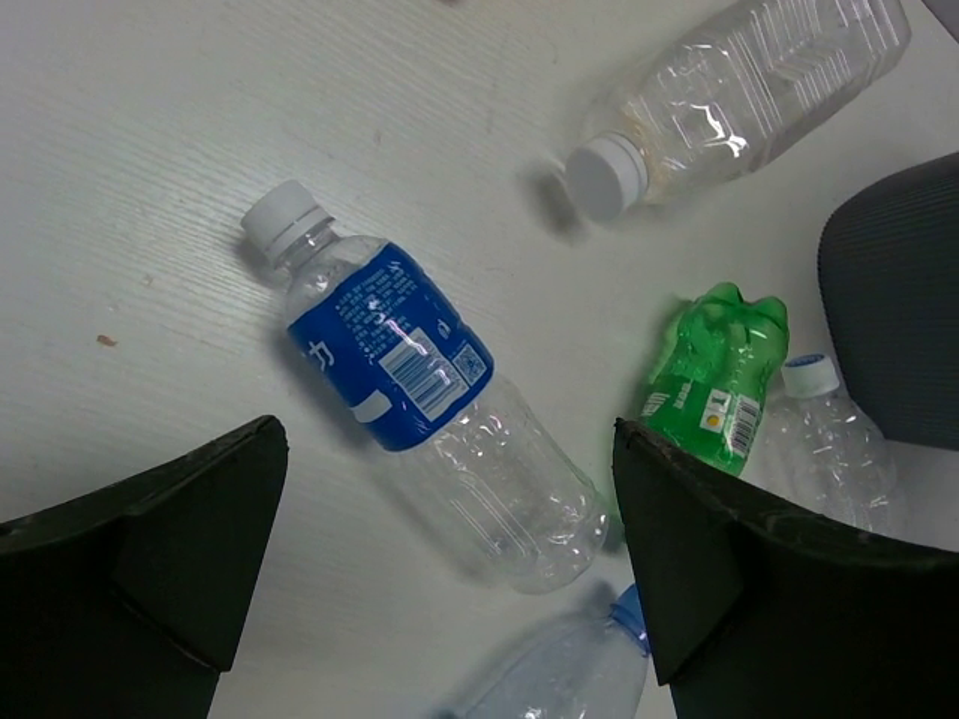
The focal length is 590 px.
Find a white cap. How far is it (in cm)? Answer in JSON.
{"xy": [607, 179], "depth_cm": 28.5}
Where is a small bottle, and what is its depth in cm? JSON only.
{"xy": [585, 673], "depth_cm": 33.7}
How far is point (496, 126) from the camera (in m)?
0.315
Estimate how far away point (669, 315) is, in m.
0.368
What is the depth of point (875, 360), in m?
0.418
